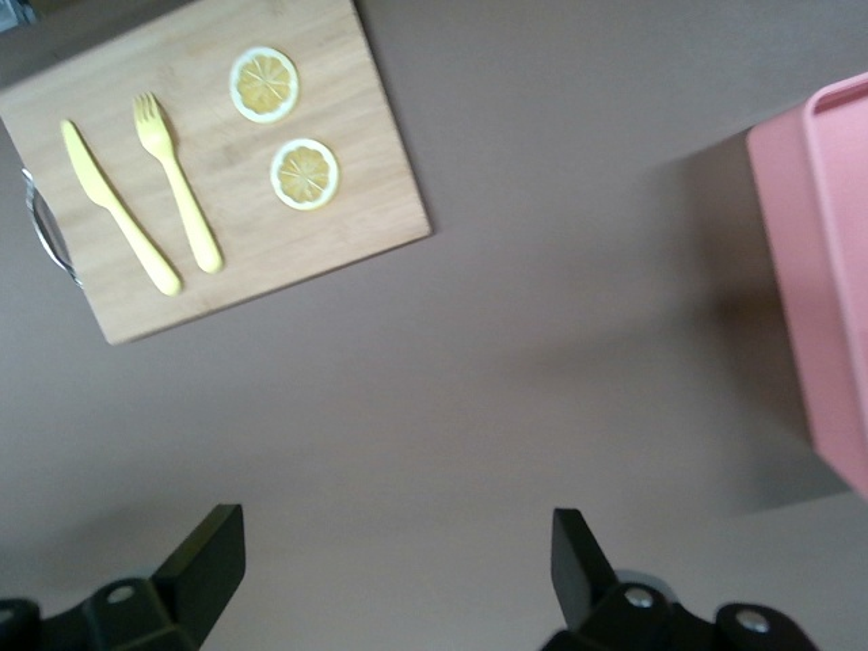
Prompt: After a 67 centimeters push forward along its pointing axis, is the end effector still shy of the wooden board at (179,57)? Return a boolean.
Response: False

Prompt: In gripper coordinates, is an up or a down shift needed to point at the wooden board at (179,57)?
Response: Up

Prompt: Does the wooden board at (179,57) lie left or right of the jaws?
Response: left

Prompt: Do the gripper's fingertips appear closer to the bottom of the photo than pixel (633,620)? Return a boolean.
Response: False

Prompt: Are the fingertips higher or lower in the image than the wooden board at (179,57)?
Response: Lower

